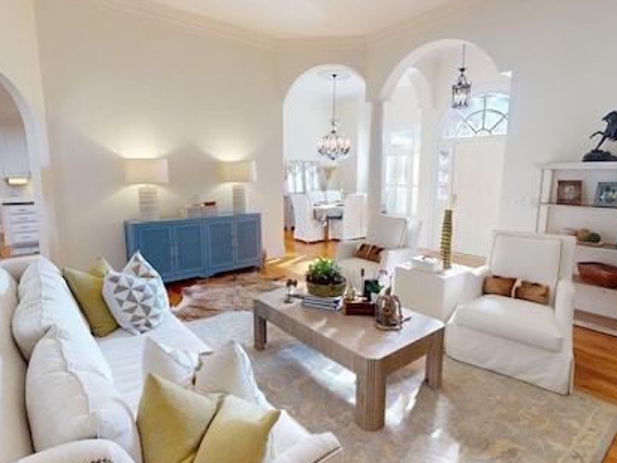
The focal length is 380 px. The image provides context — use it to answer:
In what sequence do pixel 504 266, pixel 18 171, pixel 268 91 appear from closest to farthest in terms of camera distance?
pixel 504 266 < pixel 268 91 < pixel 18 171

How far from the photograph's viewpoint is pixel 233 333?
328cm

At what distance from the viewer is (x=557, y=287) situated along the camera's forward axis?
106 inches

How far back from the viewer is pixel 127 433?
0.94m

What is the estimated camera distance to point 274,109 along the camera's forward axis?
5.39m

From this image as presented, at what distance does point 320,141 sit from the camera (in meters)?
8.57

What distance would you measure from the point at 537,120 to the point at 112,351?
4063mm

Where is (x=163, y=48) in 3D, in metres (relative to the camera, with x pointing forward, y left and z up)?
(4.38, 1.70, 2.14)

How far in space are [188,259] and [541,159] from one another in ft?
12.9

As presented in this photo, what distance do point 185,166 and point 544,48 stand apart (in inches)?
160

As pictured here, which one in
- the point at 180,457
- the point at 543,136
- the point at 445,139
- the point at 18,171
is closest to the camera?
the point at 180,457

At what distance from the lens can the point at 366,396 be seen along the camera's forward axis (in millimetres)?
2061

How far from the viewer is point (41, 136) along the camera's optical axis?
3688mm

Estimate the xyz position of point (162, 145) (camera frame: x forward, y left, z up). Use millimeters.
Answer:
(4547, 1772, 1041)

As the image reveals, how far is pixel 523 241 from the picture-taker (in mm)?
3020

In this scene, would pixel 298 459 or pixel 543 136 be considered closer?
pixel 298 459

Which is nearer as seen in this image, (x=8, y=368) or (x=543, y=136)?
(x=8, y=368)

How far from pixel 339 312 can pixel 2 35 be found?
3750mm

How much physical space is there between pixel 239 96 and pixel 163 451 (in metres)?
4.76

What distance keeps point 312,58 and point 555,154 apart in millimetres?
3268

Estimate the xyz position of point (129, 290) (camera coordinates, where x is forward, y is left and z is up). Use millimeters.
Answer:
(2326, 1102, -361)

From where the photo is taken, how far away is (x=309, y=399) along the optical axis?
237 centimetres

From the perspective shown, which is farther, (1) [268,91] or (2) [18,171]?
(2) [18,171]
